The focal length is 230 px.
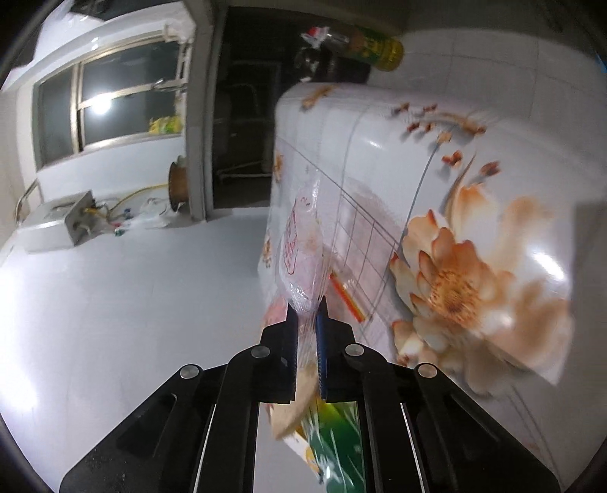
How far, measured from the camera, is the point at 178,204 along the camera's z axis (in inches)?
44.33

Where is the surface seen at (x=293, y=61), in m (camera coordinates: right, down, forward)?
(-0.086, -0.977, 0.929)

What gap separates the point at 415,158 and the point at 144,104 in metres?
1.798

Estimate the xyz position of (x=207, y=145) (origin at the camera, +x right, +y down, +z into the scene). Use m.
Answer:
(-0.454, -0.456, 0.888)

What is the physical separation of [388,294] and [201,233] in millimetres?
1040

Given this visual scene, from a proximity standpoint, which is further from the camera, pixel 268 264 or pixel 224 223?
pixel 224 223

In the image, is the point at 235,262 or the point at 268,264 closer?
the point at 268,264

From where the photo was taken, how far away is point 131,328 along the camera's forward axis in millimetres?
560

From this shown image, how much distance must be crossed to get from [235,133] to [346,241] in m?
1.315

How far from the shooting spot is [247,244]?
40.04 inches

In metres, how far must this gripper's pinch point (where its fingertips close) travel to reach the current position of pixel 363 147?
0.125

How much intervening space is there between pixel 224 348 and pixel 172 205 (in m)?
0.850

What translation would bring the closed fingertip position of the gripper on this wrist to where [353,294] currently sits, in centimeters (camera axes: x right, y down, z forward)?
(3.5, 0.2, 6.1)

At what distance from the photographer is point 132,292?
0.663 meters

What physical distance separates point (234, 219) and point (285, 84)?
77.6cm

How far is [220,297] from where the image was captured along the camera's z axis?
747 mm

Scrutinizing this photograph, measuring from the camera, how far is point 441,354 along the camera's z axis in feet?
0.318

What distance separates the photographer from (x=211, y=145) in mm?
896

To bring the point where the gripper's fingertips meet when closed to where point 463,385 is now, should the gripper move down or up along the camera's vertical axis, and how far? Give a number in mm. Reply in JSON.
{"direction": "down", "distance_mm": 29}

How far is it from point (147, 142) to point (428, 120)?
167.7 cm

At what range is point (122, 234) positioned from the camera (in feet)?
2.946

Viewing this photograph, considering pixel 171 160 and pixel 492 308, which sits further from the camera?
pixel 171 160

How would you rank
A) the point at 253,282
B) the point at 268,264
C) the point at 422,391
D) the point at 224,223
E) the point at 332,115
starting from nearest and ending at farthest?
the point at 422,391, the point at 332,115, the point at 268,264, the point at 253,282, the point at 224,223

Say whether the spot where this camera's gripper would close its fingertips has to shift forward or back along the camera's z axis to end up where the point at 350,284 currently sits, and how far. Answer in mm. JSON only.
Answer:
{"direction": "forward", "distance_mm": 65}

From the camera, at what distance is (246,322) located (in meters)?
0.691

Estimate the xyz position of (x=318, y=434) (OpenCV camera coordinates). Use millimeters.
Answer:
(7, 169, 163)

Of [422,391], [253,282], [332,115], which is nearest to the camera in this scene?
[422,391]
